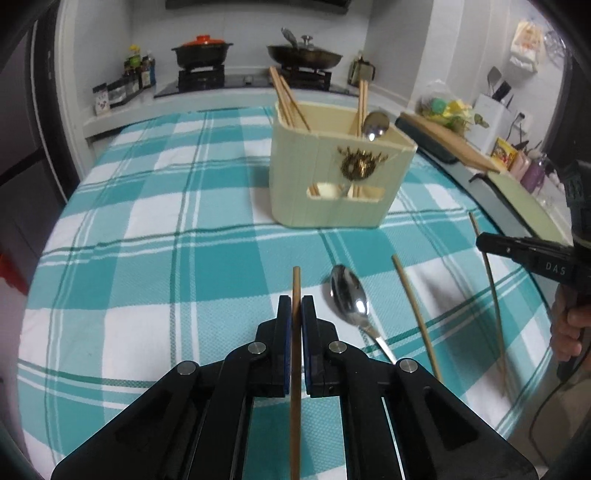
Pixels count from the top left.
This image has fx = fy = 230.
### Which has the larger depth value, the cream utensil holder near <332, 174> or the wooden chopstick near <296, 284>? Reply in plain English.
The cream utensil holder.

### Tell me the distance from the viewpoint to the metal spoon near <349, 299>. Measure in cm. Reply in plain English.
That's 19.7 centimetres.

### What depth does the camera see the pan near <303, 54> at in cm? Reply in plain English.
Its depth is about 61.5 centimetres.

### how far away is the spot at <379, 366> from the camera in this shot
Measure in cm. Reply in plain English.
It's about 7.0 centimetres away.

